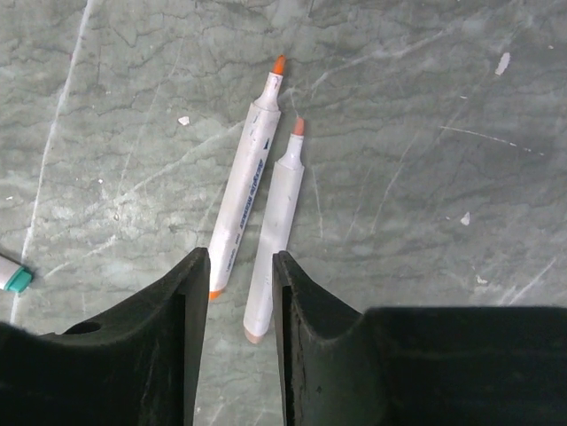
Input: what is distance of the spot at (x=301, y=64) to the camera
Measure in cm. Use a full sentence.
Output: The estimated depth of the spot at (x=301, y=64) from the camera is 15.2 centimetres.
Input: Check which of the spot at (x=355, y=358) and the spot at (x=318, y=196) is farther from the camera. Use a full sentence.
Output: When the spot at (x=355, y=358) and the spot at (x=318, y=196) are compared by camera distance, the farther is the spot at (x=318, y=196).
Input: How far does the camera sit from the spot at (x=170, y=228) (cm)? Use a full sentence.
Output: The range from the camera to the spot at (x=170, y=228) is 17.8 centimetres.
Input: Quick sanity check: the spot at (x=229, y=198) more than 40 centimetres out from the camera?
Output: nope
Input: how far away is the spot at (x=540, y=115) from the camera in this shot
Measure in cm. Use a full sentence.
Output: The depth of the spot at (x=540, y=115) is 16.5 centimetres.
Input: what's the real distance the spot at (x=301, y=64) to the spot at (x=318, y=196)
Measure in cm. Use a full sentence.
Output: The actual distance between the spot at (x=301, y=64) and the spot at (x=318, y=196) is close to 5.7 centimetres.
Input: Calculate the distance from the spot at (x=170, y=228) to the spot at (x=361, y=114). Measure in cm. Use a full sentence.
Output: The straight-line distance between the spot at (x=170, y=228) and the spot at (x=361, y=114) is 9.9 centimetres.
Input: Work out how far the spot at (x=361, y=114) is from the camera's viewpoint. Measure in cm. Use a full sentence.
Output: Along the camera's viewing axis, the spot at (x=361, y=114) is 16.1 centimetres out.
